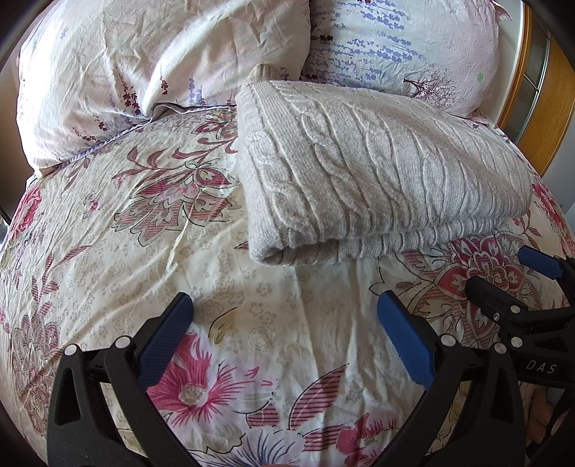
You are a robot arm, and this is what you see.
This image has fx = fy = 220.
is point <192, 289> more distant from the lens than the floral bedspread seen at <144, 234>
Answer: nope
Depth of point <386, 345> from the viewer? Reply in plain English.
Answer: Point <386, 345> appears at a camera distance of 0.091 m.
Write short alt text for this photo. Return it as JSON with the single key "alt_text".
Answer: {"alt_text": "Two black gripper fingers over a floral bedspread, with a folded cable-knit item and pillows behind them"}
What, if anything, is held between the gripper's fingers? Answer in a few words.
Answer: Nothing is held
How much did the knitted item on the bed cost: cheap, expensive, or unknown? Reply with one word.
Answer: Unknown
